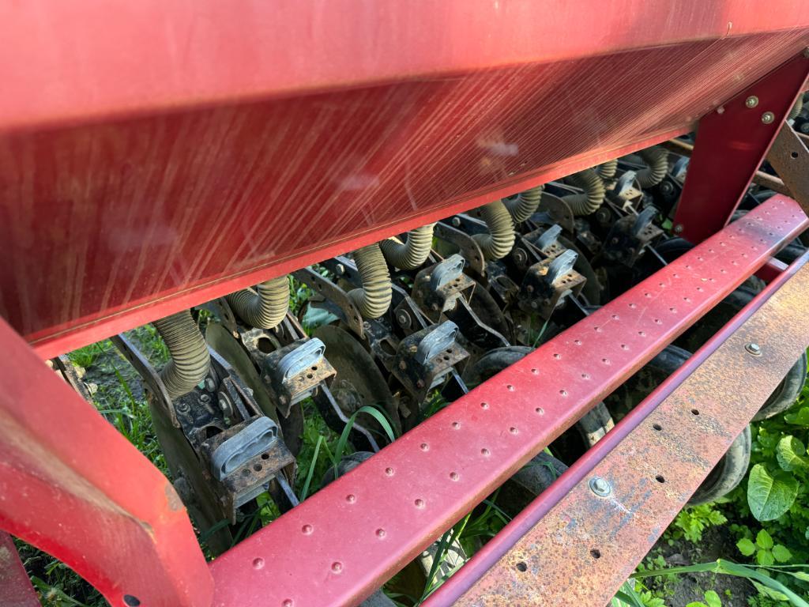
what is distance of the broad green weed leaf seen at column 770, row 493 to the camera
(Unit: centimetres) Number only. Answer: 151.2
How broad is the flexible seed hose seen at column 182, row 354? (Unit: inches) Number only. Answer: 1.9
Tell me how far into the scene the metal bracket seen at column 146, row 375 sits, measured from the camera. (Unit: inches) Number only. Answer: 46.2
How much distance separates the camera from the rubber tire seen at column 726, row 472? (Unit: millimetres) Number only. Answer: 1350
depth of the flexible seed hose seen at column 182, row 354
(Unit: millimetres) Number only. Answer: 1123
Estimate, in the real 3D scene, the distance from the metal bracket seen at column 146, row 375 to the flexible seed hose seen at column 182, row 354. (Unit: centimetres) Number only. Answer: 8.5
